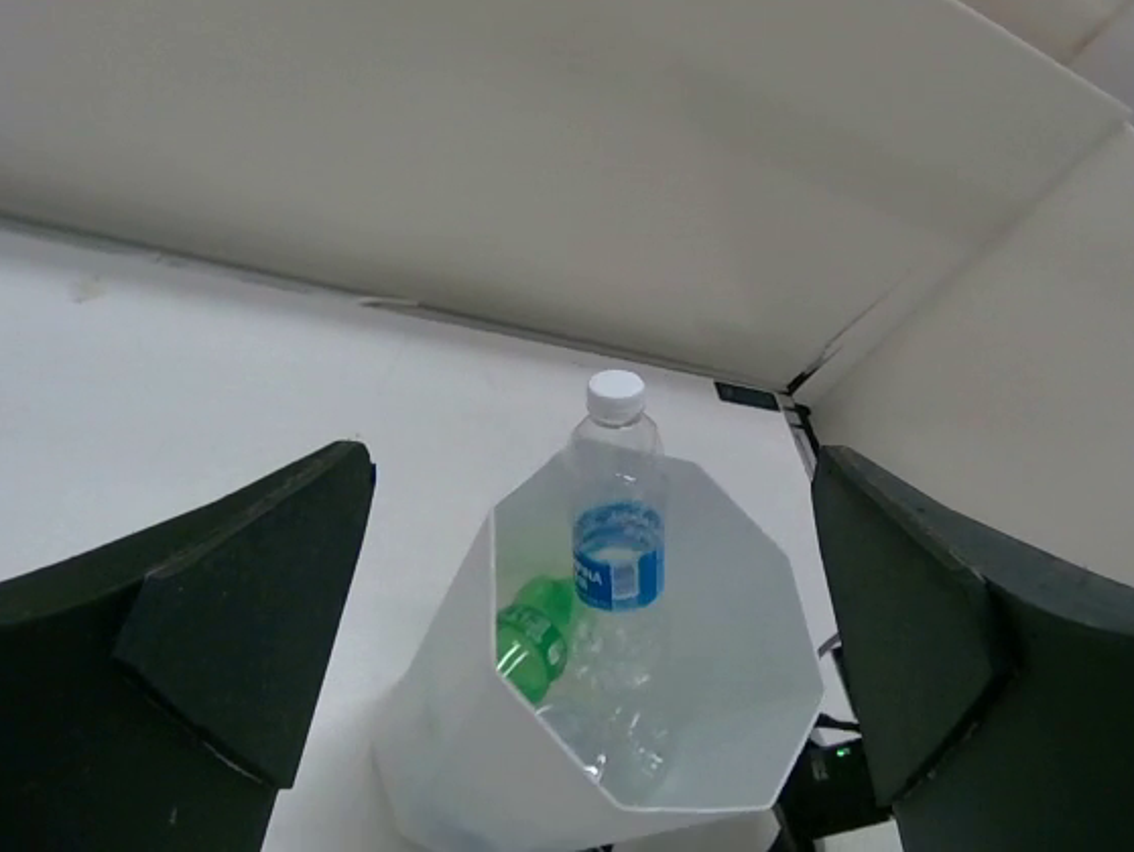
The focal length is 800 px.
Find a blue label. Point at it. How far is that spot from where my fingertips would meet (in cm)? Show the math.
Where the fingertips would meet: at (587, 461), depth ≈ 14.9 cm
Blue label: at (616, 535), depth ≈ 48.9 cm
Forward = object depth - fingertip depth = 48.9 - 14.9 = 34.0 cm
Right of the fingertips ≈ 0.5 cm
Down from the fingertips ≈ 8.4 cm
Total distance = sqrt(forward^2 + right^2 + down^2) = sqrt(34.0^2 + 0.5^2 + 8.4^2) = 35.0 cm
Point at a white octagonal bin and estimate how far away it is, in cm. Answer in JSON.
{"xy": [480, 779], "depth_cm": 40.8}
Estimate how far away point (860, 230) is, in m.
0.928
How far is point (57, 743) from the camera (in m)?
0.067
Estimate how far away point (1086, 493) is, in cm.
83.6
